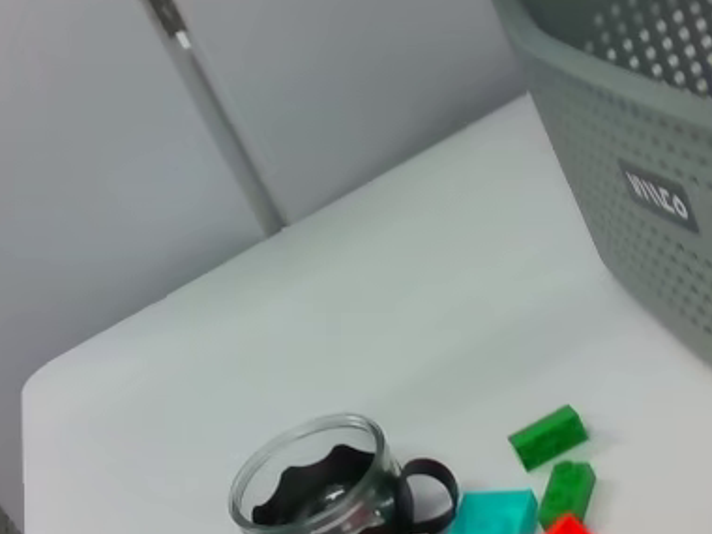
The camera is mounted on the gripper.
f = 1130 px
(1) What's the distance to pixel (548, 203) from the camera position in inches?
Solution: That's 27.5 in.
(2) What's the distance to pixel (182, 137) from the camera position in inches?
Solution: That's 32.5 in.
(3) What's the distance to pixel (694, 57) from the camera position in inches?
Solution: That's 24.5 in.
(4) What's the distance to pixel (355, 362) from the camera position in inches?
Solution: That's 25.1 in.
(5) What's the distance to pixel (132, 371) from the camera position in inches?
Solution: That's 29.6 in.
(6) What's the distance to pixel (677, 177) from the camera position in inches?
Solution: That's 16.3 in.
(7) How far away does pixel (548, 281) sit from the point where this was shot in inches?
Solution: Its depth is about 24.5 in.
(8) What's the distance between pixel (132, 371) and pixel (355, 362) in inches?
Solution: They're about 7.4 in apart.
